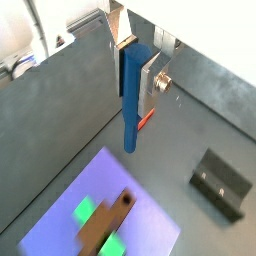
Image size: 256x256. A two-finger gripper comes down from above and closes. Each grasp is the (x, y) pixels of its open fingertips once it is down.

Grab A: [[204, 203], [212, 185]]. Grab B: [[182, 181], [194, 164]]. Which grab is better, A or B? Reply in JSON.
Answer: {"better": "A", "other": "off_balance"}

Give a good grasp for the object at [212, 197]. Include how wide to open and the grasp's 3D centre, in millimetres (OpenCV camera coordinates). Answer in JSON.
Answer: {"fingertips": [[211, 212], [222, 192]], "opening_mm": 54, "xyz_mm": [226, 135, 382]}

